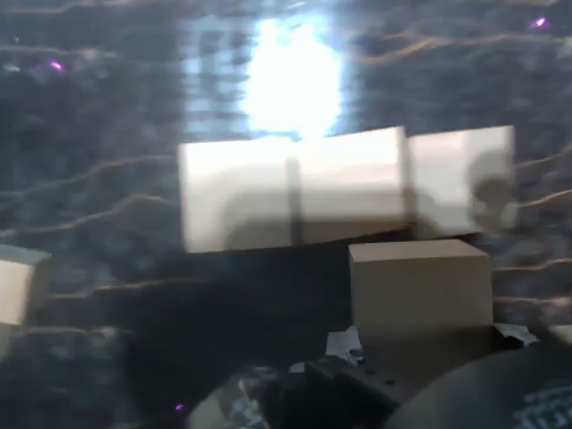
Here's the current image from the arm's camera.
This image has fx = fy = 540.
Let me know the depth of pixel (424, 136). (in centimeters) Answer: Pixel (424, 136) sits about 29.7 cm away.
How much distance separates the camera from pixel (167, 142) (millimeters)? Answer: Somewhere near 293 mm.
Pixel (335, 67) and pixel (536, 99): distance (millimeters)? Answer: The distance is about 116 mm.
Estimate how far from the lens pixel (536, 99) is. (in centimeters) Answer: Its depth is about 29.7 cm.
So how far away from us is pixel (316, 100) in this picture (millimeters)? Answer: The depth is 294 mm.
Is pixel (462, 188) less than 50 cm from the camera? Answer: yes
